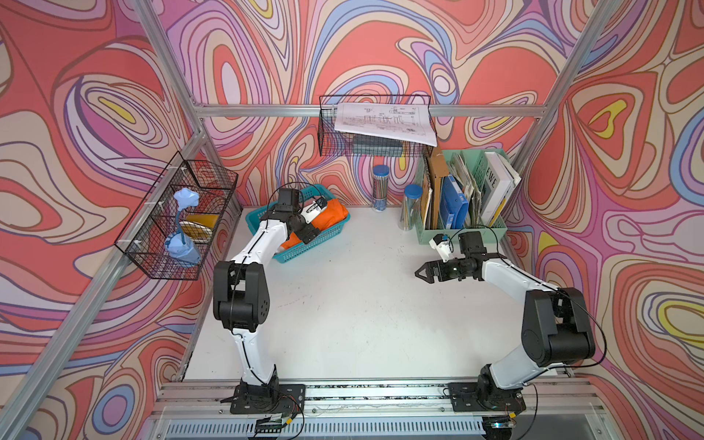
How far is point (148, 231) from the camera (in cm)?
67.8
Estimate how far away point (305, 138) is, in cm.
100.6
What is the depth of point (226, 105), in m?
0.90
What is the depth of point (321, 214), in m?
0.89
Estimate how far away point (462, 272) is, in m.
0.78
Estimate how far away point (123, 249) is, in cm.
60.9
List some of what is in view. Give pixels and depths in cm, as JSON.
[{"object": "white printed paper sheet", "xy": [403, 122], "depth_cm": 84.6}, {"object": "brown cardboard folder", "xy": [437, 162], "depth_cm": 90.3}, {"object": "blue folder", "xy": [454, 205], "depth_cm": 97.2}, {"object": "yellow roll in basket", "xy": [197, 227], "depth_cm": 71.5}]
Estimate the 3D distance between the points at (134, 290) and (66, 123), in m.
0.40
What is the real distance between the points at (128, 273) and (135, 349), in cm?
19.6
